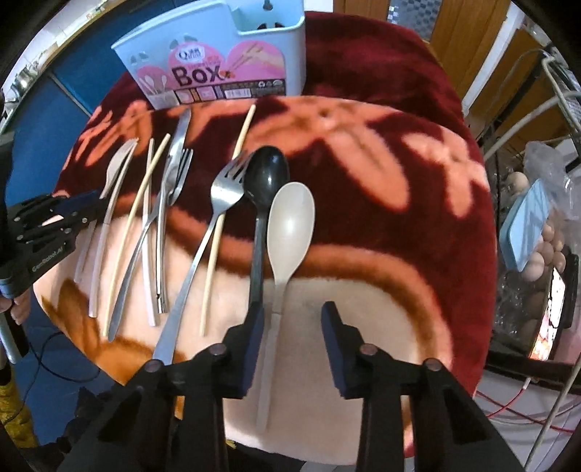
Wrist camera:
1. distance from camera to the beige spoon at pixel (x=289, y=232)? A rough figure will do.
13 cm
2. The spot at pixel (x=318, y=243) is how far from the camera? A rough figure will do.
14 cm
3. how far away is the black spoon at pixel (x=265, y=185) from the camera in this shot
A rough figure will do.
14 cm
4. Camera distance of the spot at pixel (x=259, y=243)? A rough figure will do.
13 cm
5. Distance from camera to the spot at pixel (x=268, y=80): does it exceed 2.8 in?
Yes
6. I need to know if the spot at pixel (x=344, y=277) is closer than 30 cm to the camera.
Yes
